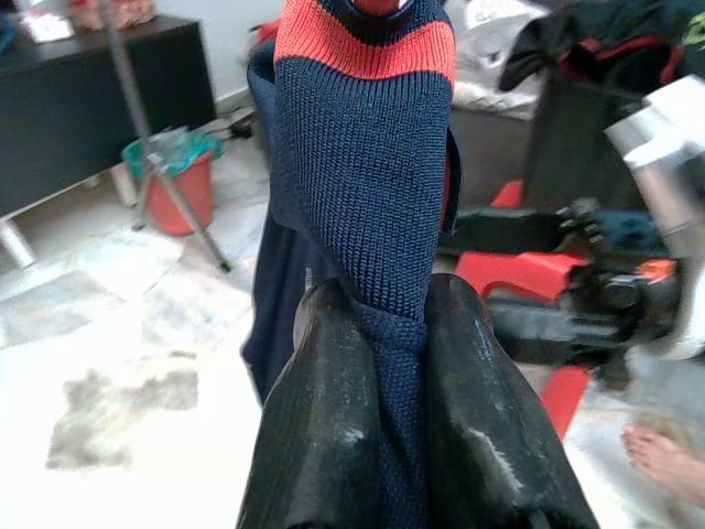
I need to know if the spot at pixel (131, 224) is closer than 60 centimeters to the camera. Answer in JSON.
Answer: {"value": false}
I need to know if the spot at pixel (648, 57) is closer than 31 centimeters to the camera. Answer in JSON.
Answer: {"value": false}
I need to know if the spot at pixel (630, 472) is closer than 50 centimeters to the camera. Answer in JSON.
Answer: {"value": false}
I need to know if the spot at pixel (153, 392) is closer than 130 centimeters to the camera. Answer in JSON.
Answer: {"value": true}
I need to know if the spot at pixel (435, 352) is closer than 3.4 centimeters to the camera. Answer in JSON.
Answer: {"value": false}
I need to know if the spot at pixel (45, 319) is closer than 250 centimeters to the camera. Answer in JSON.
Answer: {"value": true}
